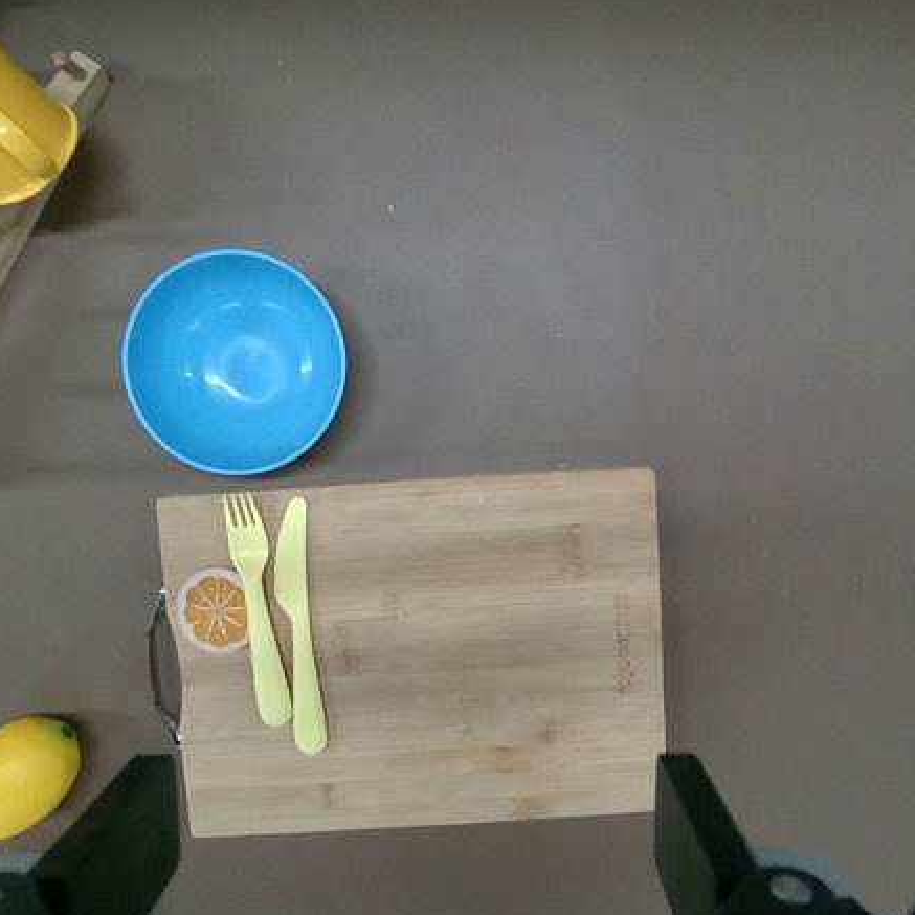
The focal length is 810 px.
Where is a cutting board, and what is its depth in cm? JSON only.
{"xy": [488, 614], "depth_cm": 54.0}
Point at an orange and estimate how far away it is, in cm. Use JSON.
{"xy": [208, 608], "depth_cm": 53.7}
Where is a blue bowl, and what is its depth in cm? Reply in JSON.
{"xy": [233, 340], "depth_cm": 52.2}
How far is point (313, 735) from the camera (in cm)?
54.1
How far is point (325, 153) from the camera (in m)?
0.53
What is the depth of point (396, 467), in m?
0.54
